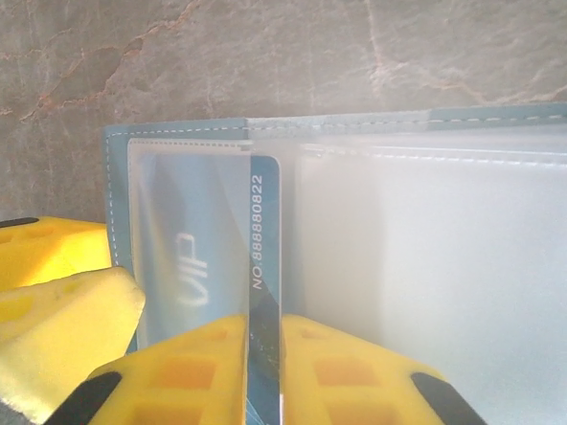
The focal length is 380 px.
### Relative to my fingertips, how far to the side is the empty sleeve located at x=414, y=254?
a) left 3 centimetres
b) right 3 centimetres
b

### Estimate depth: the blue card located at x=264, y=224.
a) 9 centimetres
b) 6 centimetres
a

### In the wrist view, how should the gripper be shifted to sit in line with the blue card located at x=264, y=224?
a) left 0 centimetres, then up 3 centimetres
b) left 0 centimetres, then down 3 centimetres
a

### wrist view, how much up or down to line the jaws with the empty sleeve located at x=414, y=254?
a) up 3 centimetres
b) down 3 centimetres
a

